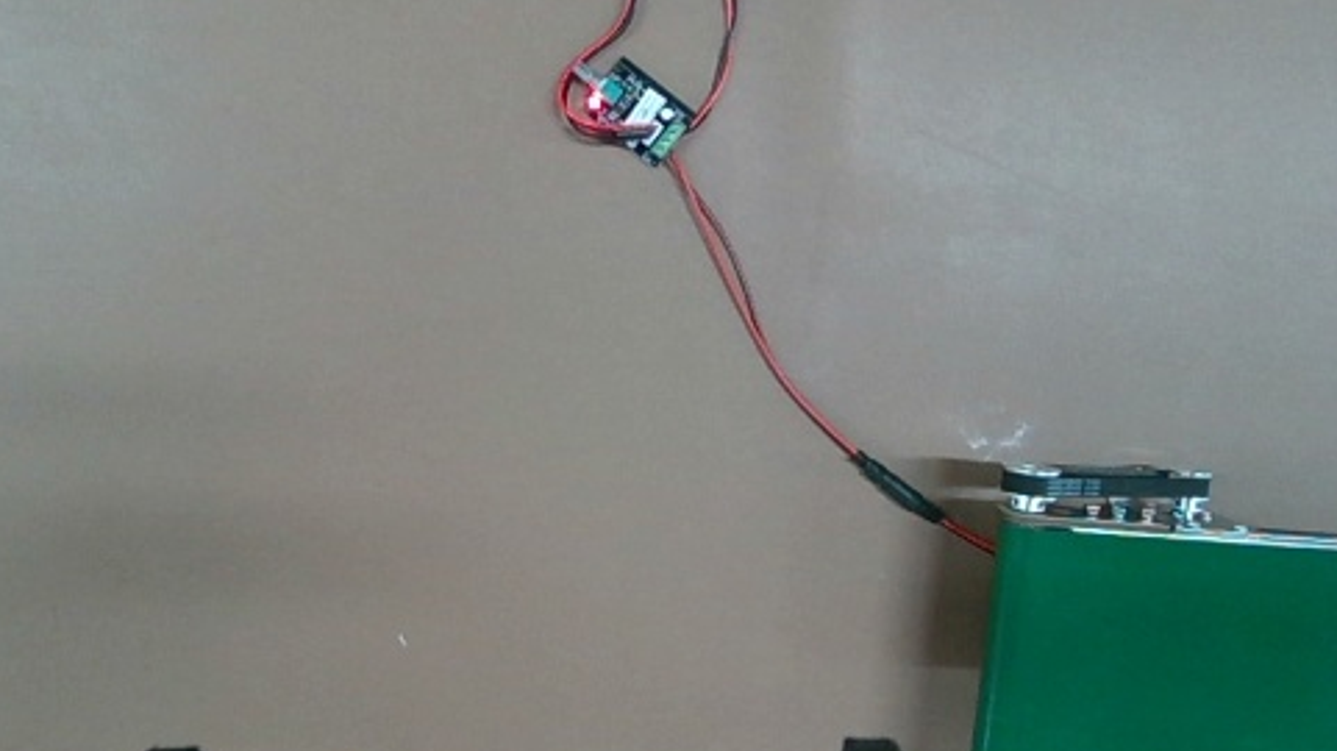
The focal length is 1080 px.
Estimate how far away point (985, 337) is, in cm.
58.5
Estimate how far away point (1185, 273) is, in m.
0.586
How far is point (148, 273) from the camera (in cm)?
56.0
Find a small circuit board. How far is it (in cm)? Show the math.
Position in the image: (629, 98)
Endpoints: (601, 79), (677, 143)
Span in pixels = √((677 − 601)² + (143 − 79)²) = 99 px
Actual span ≈ 5.1 cm
Depth = focal length × actual span / span in pixels = 1080 × 5.1 / 99 = 55.6 cm
